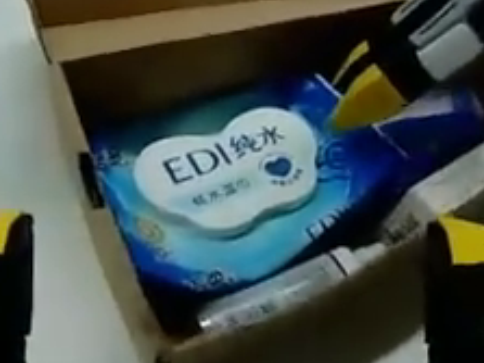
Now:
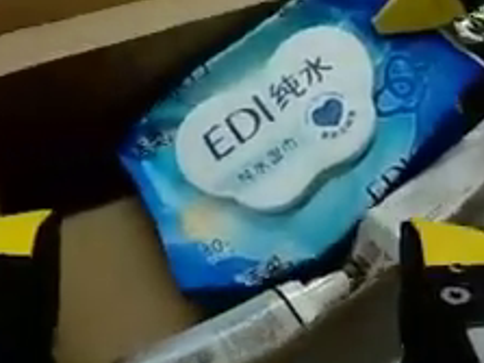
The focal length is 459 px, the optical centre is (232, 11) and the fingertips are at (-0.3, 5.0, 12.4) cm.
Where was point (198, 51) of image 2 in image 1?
[267, 50]
